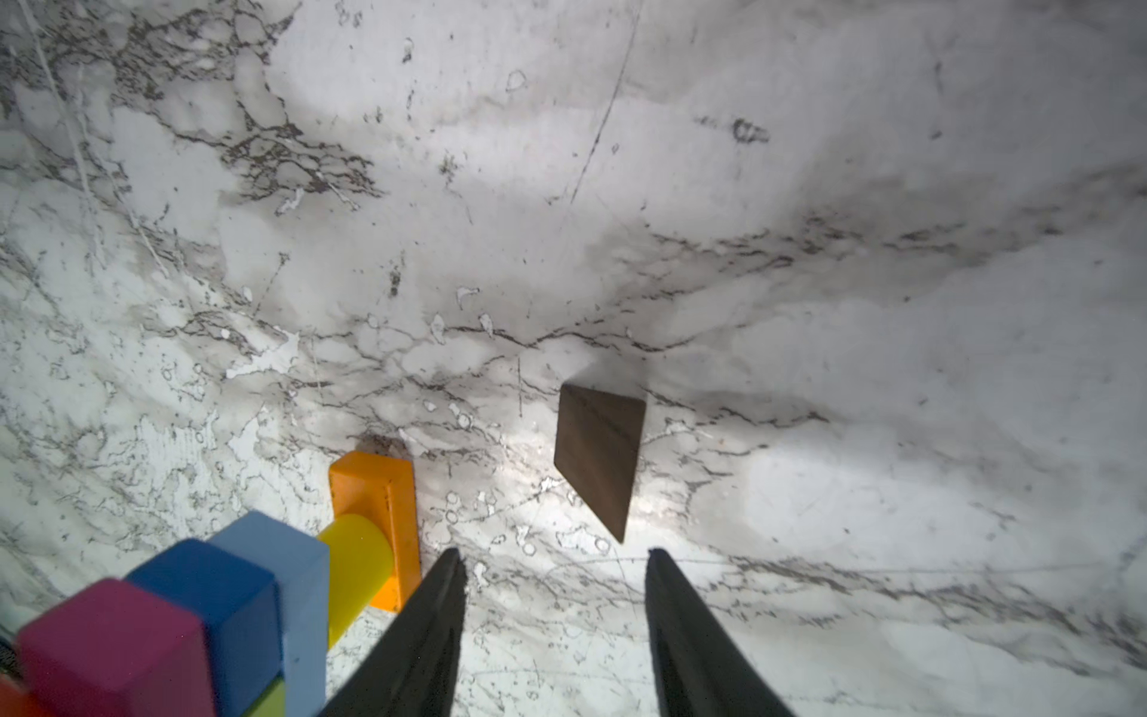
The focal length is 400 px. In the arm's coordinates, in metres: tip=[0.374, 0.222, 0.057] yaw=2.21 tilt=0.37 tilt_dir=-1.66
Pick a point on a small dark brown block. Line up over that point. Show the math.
Small dark brown block: at (599, 419)
Spot straight below the gripper: (588, 476)
Offset right in the picture ~ 0.004 m
Offset up in the picture ~ 0.019 m
Picture right, in the arm's axes = (cos(yaw), sin(yaw)) = (cos(2.21), sin(2.21)) = (-0.597, 0.803)
Picture up, in the arm's axes = (-sin(yaw), cos(yaw)) = (-0.803, -0.597)
Move = offset right * picture right + offset up * picture up = 0.004 * (-0.597, 0.803) + 0.019 * (-0.803, -0.597) = (-0.018, -0.008) m
New position = tip + move = (0.374, 0.222) + (-0.018, -0.008) = (0.356, 0.214) m
Length of the move = sqrt((-0.018)**2 + (-0.008)**2) = 0.01970 m
Lined up to begin with (within 0.02 m)? 0.01970 < 0.02, so yes
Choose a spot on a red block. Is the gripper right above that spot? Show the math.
Red block: at (113, 653)
Spot straight below the gripper: (588, 476)
Offset right in the picture ~ -0.077 m
Offset up in the picture ~ -0.001 m
Picture right, in the arm's axes = (cos(yaw), sin(yaw)) = (cos(2.21), sin(2.21)) = (-0.597, 0.803)
Picture up, in the arm's axes = (-sin(yaw), cos(yaw)) = (-0.803, -0.597)
Move = offset right * picture right + offset up * picture up = -0.077 * (-0.597, 0.803) + (-0.001) * (-0.803, -0.597) = (0.047, -0.061) m
New position = tip + move = (0.374, 0.222) + (0.047, -0.061) = (0.421, 0.161) m
Length of the move = sqrt(0.047**2 + (-0.061)**2) = 0.077 m
Lined up (within 0.02 m)? 0.077 >= 0.02, so no
